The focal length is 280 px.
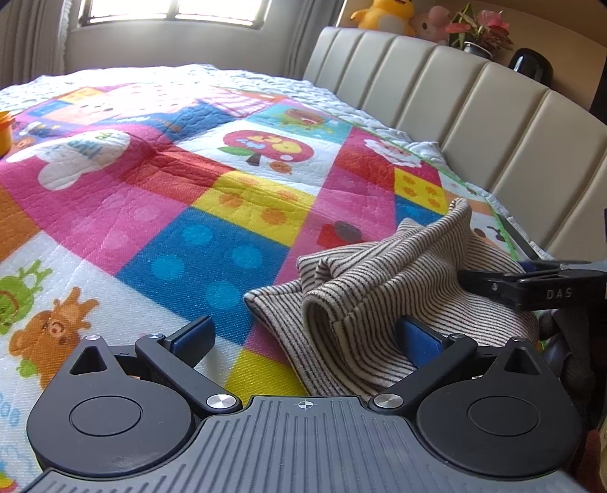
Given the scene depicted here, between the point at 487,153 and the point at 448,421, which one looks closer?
the point at 448,421

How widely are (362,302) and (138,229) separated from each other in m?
0.163

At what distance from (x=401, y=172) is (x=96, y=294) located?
0.429m

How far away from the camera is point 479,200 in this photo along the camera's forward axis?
1.361 feet

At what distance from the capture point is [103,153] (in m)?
0.224

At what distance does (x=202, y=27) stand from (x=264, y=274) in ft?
6.473

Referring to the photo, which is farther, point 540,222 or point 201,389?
point 540,222

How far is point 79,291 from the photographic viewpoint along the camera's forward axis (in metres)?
0.129

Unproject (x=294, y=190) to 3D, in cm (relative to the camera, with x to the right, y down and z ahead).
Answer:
(-0.9, -5.9, 28.2)

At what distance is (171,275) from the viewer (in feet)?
0.532

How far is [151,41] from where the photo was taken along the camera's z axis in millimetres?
1250

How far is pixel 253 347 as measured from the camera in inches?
5.64

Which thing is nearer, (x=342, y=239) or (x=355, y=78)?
(x=342, y=239)

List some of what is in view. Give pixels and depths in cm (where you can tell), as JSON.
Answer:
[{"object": "colourful patchwork quilt", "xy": [213, 242], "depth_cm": 19.5}, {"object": "padded beige headboard", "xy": [474, 102], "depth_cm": 51.3}, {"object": "potted plant", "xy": [480, 30]}]

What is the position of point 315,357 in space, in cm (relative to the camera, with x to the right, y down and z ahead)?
(0.6, 5.1, 12.8)

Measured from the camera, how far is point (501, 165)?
48.1 cm

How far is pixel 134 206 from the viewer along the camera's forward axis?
0.201 meters

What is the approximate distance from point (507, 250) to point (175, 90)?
690mm
